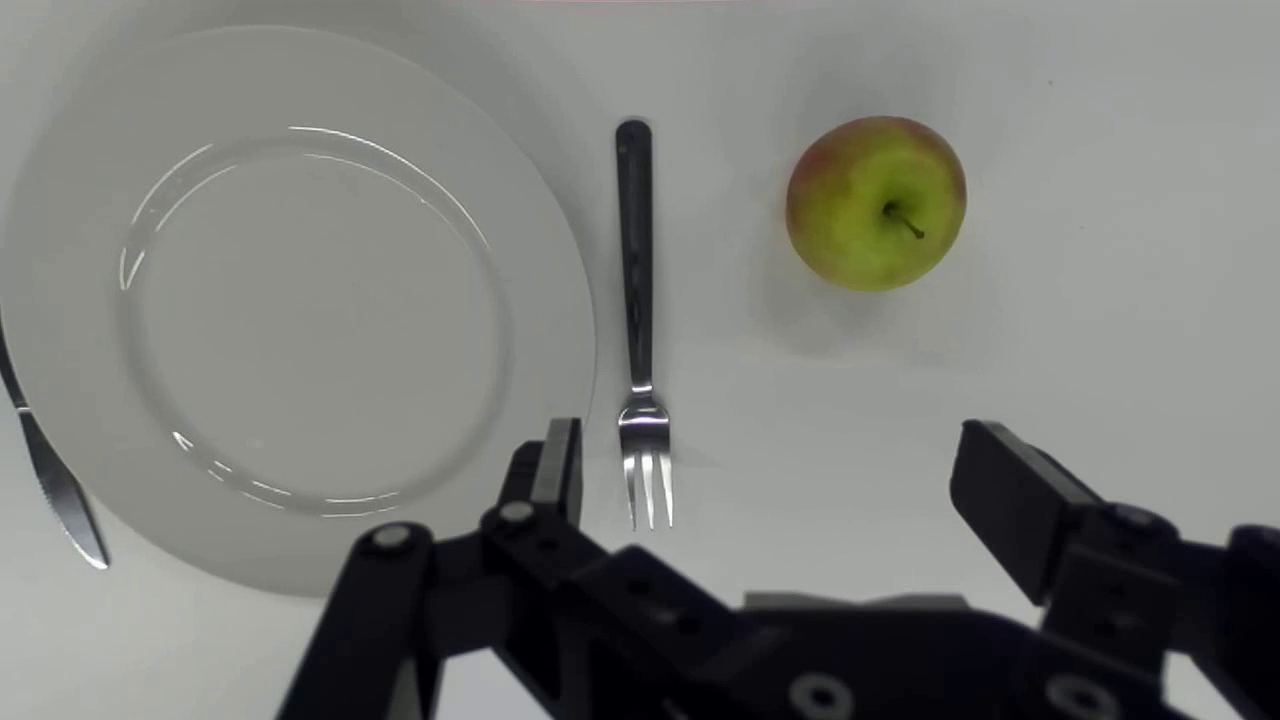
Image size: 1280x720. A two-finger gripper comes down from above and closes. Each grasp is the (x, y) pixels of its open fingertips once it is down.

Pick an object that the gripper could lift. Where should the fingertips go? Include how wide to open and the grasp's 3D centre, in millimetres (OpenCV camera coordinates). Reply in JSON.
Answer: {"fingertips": [[842, 310], [884, 90]], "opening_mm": 89, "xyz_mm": [95, -63, 280]}

